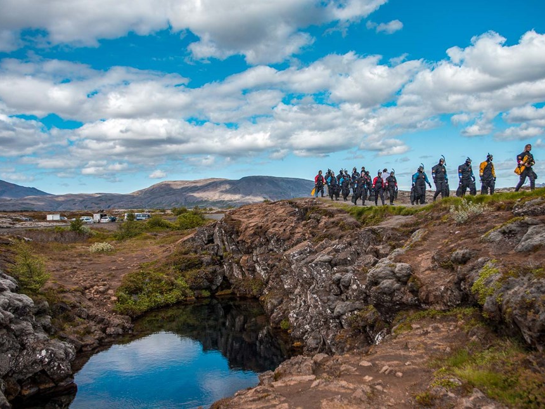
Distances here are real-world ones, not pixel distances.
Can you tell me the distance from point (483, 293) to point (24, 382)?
25.9m

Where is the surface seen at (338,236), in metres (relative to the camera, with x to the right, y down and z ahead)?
(6.30, 3.05, 34.47)

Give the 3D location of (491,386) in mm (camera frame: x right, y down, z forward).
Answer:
(5973, 4963, 9686)

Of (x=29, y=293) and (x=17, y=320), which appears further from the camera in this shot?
(x=29, y=293)

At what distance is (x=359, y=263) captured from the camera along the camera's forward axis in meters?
25.7

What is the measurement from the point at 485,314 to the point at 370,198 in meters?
26.8

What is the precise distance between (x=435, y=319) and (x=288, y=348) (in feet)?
49.0

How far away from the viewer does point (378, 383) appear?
1200 centimetres

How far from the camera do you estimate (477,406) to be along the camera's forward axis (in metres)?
9.08

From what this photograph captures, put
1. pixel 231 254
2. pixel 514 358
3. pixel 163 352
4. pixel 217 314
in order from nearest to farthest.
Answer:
1. pixel 514 358
2. pixel 163 352
3. pixel 217 314
4. pixel 231 254

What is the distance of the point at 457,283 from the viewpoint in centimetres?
1647

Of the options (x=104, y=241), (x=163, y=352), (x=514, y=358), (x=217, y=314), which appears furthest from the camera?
(x=104, y=241)

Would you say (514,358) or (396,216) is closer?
(514,358)

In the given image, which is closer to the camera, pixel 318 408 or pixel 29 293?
pixel 318 408

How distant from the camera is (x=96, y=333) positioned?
31.6m

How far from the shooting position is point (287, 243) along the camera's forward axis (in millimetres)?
42931

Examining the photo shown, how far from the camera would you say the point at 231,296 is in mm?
46529

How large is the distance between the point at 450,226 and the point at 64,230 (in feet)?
237

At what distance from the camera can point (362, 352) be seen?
17133mm

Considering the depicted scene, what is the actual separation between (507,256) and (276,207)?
38.2 meters

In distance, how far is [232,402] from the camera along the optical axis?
13.3m

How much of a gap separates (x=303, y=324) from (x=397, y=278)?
11.8 metres

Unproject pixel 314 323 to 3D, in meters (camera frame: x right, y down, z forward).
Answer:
(3.15, 8.86, 26.80)
